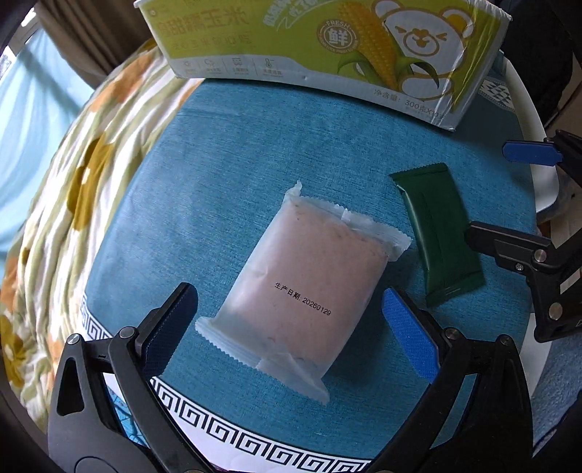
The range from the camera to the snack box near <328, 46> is 12.3 cm.
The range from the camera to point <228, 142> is 17.3 cm.
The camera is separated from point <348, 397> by 11.0 cm.
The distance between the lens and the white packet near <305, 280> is 10.8 cm.
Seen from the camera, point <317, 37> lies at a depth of 11.7 cm.
